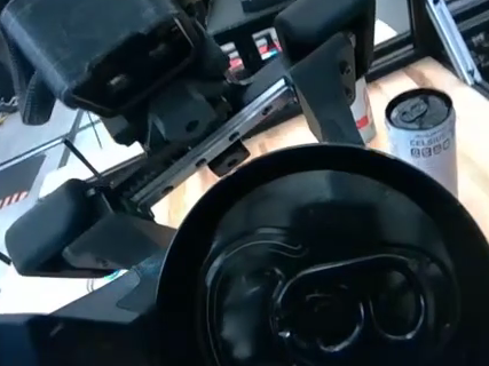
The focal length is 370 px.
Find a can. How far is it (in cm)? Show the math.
Pixel: (419, 112)
Edge pixels: (389, 144), (454, 141)
Size in pixels = √((454 - 389)² + (144 - 141)²) = 65 px
True size ≈ 5.2 cm
Distance = focal length · true size / size in pixels = 370 · 5.2 / 65 = 29.6 cm
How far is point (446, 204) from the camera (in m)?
0.076
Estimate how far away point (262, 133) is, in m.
0.622
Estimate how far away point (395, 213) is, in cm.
8.0
